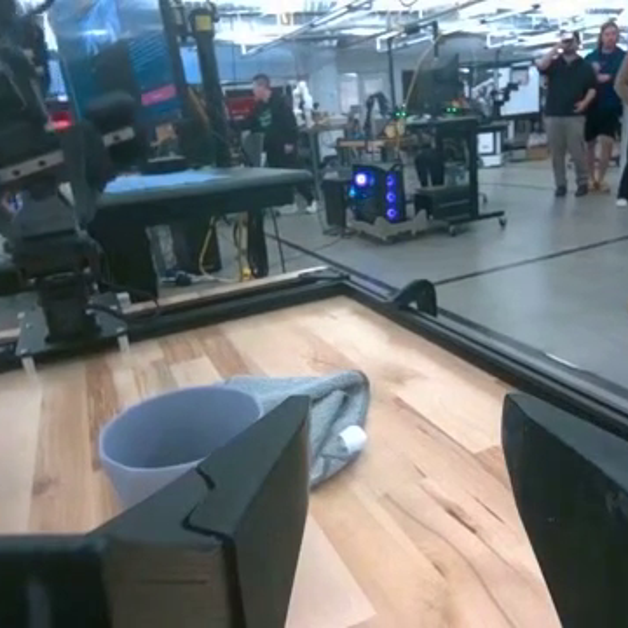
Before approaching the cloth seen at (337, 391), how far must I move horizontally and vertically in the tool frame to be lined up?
left: 24 mm; down: 185 mm
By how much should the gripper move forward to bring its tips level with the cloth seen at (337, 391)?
354 mm
